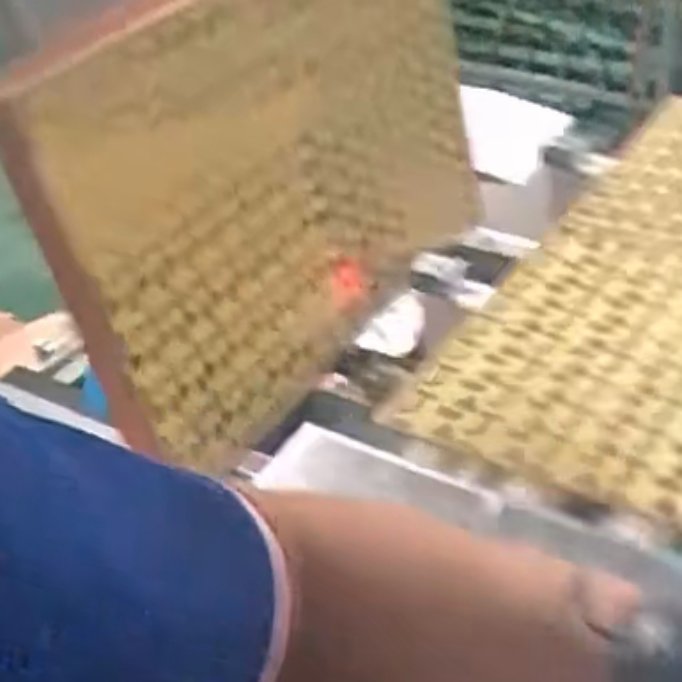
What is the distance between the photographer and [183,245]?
0.992m

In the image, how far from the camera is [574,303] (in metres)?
0.908

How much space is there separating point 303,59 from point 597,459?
53.8 centimetres

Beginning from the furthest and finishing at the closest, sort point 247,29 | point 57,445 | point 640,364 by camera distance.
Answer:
point 247,29 > point 640,364 > point 57,445

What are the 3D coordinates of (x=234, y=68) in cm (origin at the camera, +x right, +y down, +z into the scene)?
(-9.7, -24.8, 104.7)

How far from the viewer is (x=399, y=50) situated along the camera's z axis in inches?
48.27

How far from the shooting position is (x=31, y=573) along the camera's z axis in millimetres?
365

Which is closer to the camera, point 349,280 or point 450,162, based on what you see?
point 349,280

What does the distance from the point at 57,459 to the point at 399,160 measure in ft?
3.099

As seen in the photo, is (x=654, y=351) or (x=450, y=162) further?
(x=450, y=162)

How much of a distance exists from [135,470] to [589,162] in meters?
0.847

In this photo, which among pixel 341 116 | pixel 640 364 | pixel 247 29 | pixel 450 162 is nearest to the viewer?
pixel 640 364

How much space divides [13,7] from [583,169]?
1.792 feet

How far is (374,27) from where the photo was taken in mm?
1179

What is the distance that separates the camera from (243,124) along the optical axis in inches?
41.68

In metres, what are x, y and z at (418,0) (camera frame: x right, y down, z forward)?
(0.085, -0.363, 1.229)

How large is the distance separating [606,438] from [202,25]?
0.523 m

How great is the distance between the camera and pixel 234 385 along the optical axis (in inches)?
41.65

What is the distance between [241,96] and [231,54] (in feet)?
0.125

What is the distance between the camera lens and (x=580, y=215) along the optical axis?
1.040 meters

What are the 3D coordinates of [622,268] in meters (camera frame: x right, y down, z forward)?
(0.239, -0.061, 0.936)

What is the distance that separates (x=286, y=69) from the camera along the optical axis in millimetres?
1085

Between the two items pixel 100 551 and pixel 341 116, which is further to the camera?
pixel 341 116
